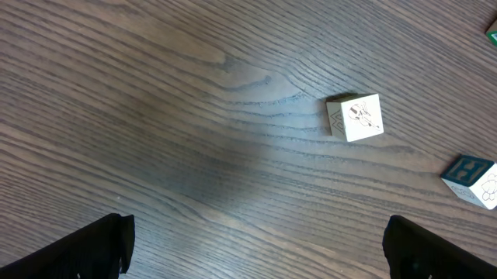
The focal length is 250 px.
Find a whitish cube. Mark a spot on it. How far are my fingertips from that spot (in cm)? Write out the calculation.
Where the fingertips would meet: pixel (247, 229), depth ≈ 9.5 cm
Whitish cube: pixel (356, 117), depth ≈ 18.8 cm
Ahead = object depth - fingertip depth = 18.8 - 9.5 = 9.3 cm
Right of the fingertips ≈ 8.0 cm
Down from the fingertips ≈ -5.1 cm
Total distance = √(ahead² + right² + down²) = √(9.3² + 8.0² + (-5.1)²) = 13.3 cm
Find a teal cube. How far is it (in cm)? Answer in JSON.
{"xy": [471, 178], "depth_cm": 21.4}
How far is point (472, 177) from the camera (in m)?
0.21
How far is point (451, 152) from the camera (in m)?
0.23
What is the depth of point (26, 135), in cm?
19.6
